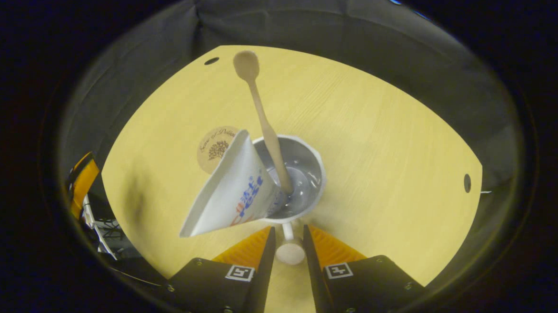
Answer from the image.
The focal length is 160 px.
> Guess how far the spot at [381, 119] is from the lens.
~24.8cm
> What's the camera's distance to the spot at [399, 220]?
~17.3cm
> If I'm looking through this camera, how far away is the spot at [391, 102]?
~26.3cm
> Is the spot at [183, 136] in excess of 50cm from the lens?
No
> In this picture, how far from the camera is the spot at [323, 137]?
~24.6cm
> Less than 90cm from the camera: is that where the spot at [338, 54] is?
Yes
